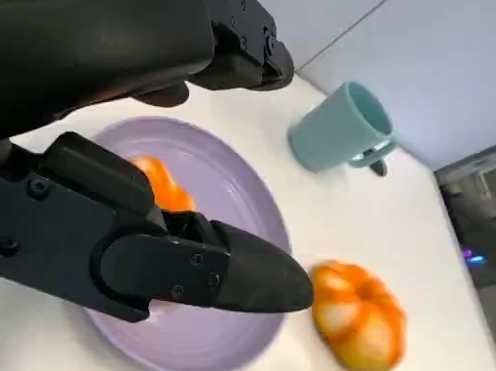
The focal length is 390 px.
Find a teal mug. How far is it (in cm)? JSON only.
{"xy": [349, 126], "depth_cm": 40.3}
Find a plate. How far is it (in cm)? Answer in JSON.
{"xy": [185, 341], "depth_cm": 26.2}
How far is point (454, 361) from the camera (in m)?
0.46
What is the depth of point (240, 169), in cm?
35.5
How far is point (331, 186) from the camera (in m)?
0.48
